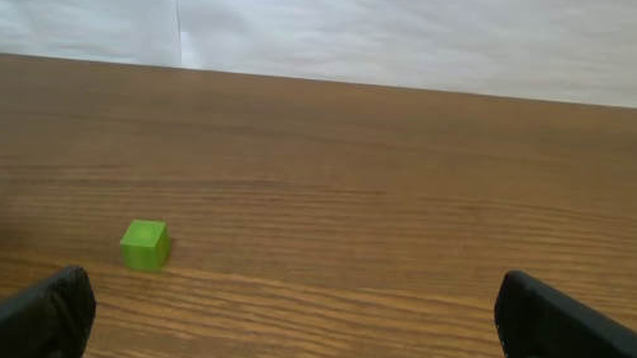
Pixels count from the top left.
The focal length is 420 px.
To fit around the green cube seen at (145, 242), the fingers should spread 3.5 cm.
The green cube seen at (145, 242) sits 31.0 cm from the camera.
